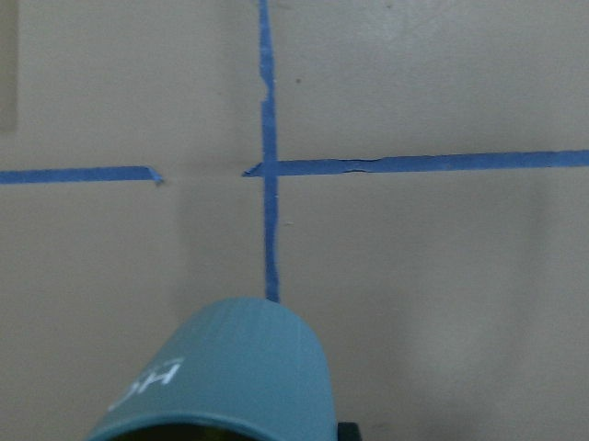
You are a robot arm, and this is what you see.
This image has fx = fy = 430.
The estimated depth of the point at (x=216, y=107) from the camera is 29.1 cm.
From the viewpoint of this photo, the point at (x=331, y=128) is 28.1 cm away.
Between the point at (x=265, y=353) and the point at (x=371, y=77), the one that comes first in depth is the point at (x=265, y=353).
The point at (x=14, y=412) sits 32.0 cm from the camera.
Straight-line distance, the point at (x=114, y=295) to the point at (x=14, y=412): 12.5 cm.
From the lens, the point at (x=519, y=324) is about 26.7 cm away.
